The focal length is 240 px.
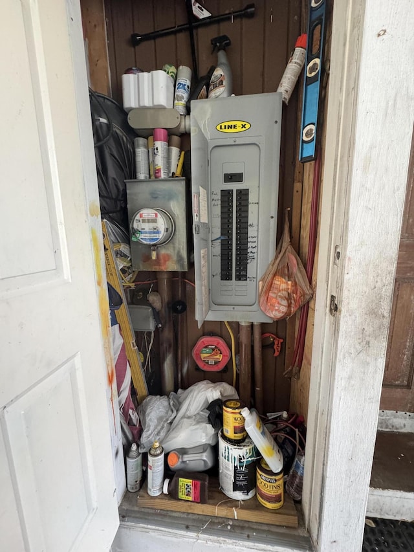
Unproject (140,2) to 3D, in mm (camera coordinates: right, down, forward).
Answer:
(-342, -1413, 1261)

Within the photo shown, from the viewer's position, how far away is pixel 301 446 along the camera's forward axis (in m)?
1.11

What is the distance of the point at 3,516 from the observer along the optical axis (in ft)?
1.62

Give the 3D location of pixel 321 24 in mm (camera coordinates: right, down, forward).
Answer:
(419, -922, 897)

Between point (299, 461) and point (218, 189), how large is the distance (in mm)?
1279

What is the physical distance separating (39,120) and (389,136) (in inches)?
33.9

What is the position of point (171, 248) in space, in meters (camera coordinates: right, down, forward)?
(-0.18, -0.14, 1.25)

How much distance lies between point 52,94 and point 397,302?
1.59 metres

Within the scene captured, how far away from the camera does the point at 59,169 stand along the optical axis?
65 centimetres

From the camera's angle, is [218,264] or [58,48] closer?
[58,48]

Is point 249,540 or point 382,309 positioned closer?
point 382,309

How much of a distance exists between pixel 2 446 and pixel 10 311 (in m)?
0.27

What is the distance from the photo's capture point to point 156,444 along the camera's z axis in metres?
1.07

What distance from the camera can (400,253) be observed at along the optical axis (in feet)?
3.87

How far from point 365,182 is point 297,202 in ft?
2.07

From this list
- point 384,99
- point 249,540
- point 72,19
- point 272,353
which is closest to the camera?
point 384,99

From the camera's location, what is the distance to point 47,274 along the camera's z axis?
0.61m

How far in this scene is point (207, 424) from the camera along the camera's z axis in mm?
1169

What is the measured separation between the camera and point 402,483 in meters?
1.08

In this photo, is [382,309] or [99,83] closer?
[382,309]

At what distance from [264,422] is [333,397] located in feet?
2.18

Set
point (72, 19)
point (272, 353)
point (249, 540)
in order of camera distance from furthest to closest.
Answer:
1. point (272, 353)
2. point (249, 540)
3. point (72, 19)

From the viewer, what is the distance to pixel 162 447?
1095 mm
